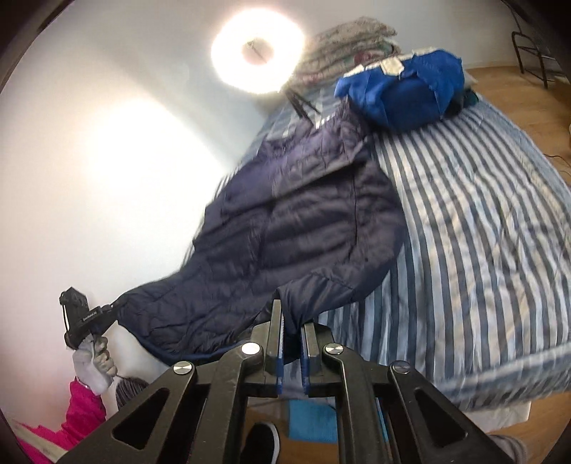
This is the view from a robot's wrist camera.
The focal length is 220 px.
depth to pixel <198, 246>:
0.578 metres.
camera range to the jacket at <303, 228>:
0.362 metres.
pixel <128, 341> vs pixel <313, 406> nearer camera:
Pixel <313, 406>.
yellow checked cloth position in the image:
No yellow checked cloth in this image.
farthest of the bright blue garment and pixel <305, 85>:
Pixel <305, 85>.
